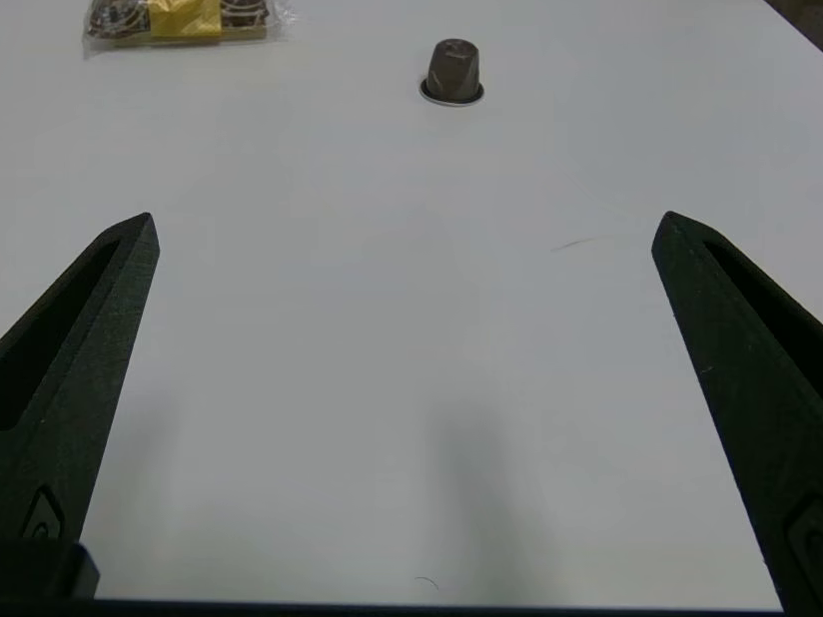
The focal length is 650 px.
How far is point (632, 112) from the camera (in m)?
0.35
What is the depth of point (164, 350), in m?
0.23
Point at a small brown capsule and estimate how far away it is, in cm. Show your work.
Pixel: (452, 73)
Edges: (451, 38), (451, 104)
Span in pixels = 104 - 38 = 66 px
Actual span ~ 3.5 cm
Depth = focal length * actual span / span in pixels = 650 * 3.5 / 66 = 34.5 cm
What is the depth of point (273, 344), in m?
0.23
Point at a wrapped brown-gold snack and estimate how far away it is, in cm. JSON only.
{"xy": [186, 9], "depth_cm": 38.2}
